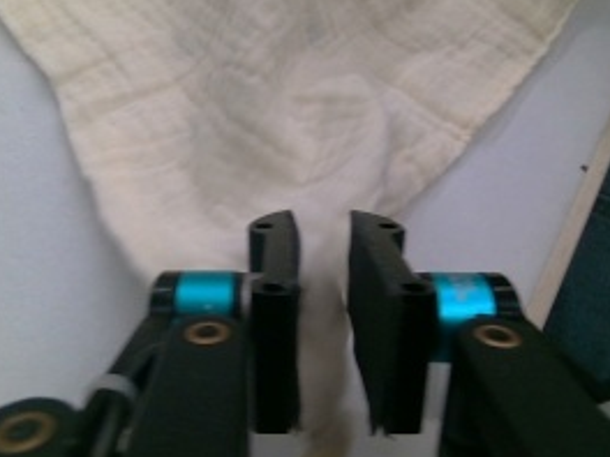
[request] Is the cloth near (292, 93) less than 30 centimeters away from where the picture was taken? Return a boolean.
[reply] true
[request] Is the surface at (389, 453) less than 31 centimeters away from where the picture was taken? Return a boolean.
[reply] true
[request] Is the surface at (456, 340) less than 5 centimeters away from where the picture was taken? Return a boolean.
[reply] false
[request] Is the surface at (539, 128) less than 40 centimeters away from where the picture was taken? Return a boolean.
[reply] true
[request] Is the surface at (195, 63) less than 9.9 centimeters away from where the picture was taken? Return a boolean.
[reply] false
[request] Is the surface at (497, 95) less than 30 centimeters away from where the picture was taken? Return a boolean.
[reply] true
